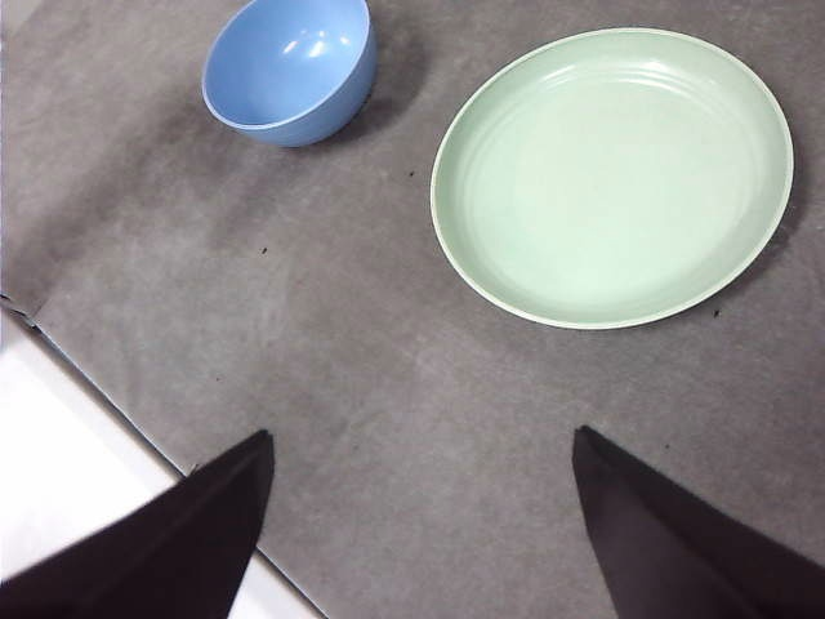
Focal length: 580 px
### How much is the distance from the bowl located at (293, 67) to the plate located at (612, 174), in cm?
28.0

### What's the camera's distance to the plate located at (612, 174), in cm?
36.1

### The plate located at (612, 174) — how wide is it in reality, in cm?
19.9

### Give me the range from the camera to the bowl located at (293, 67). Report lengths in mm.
482

